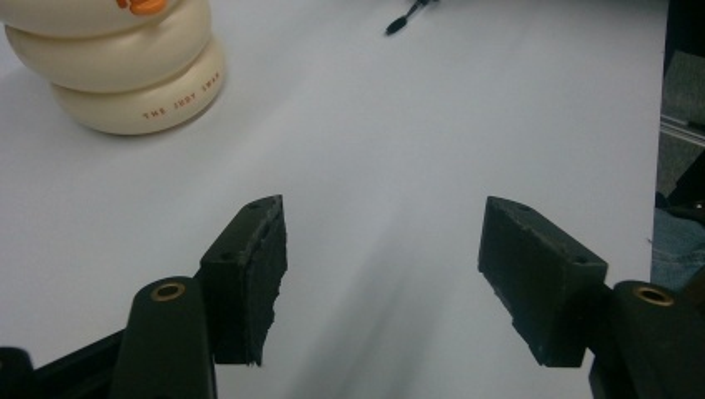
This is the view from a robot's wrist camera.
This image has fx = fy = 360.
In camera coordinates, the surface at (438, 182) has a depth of 21.6 centimeters.
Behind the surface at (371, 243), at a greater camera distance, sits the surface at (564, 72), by 8.5 centimeters.
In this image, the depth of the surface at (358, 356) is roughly 16.2 centimeters.
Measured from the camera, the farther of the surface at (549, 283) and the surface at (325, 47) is the surface at (325, 47).
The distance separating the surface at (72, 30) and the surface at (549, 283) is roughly 21.3 centimeters.
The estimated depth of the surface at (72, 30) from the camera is 16.3 centimeters.
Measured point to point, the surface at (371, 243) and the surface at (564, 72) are 21.4 centimeters apart.
